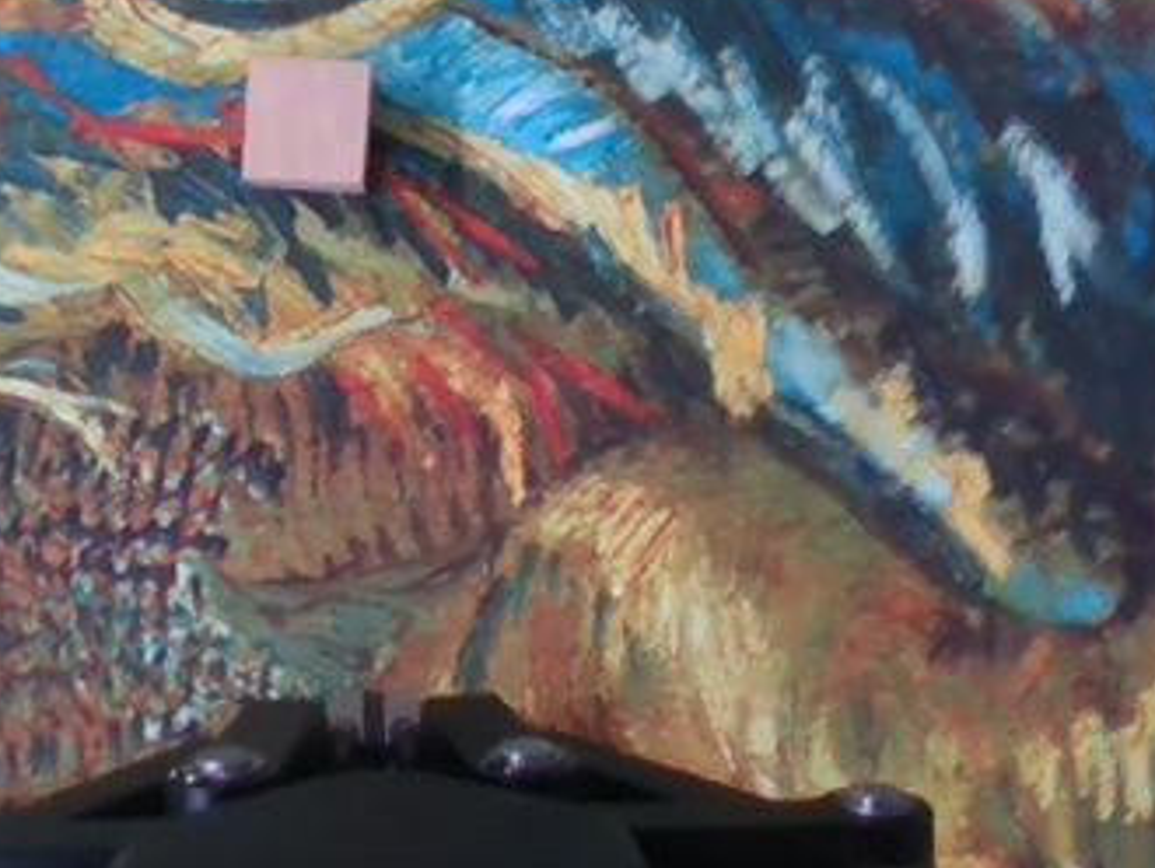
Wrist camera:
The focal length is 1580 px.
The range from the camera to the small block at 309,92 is 0.377 m.
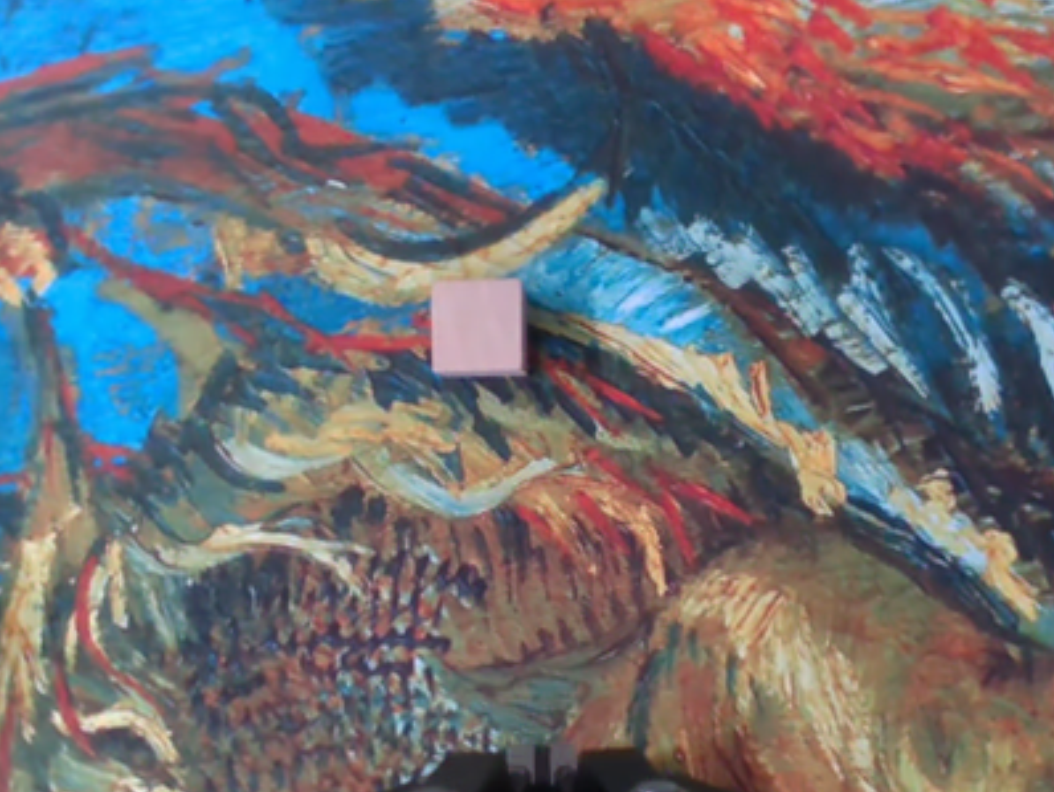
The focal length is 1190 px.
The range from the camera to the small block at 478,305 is 0.385 m.
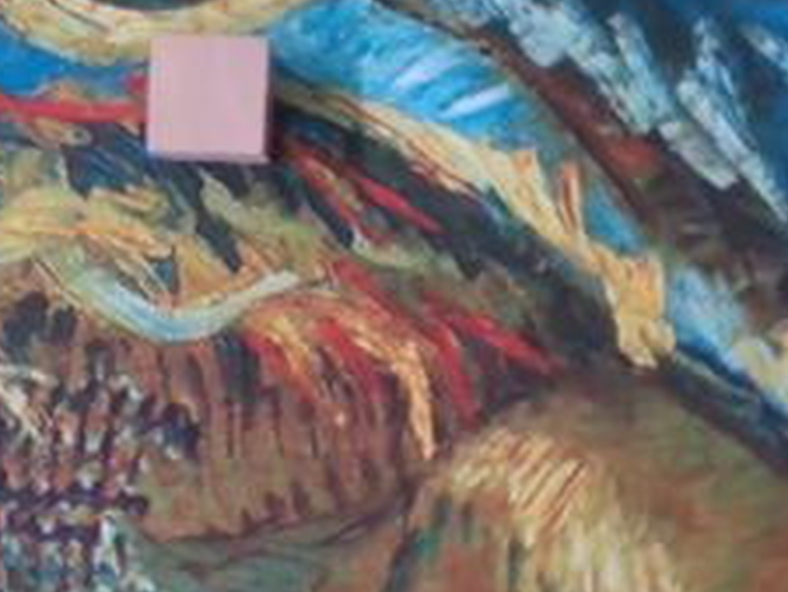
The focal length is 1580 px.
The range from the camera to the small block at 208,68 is 0.394 m.
